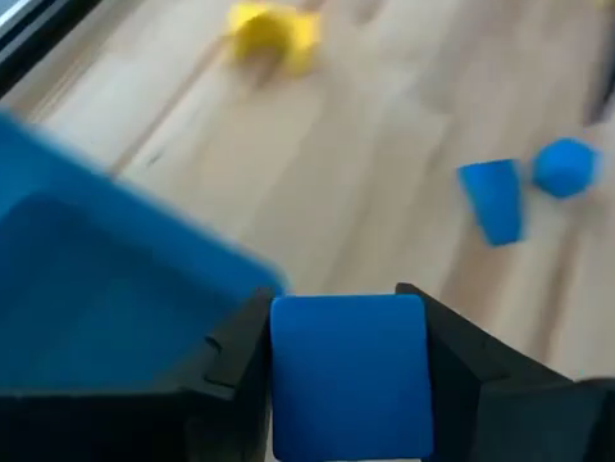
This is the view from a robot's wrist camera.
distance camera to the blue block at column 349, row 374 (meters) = 0.08
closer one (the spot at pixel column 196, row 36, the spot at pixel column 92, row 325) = spot at pixel column 92, row 325
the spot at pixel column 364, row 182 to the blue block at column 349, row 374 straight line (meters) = 0.24
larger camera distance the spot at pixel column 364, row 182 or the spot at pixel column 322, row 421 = spot at pixel column 364, row 182
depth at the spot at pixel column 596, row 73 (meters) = 0.39
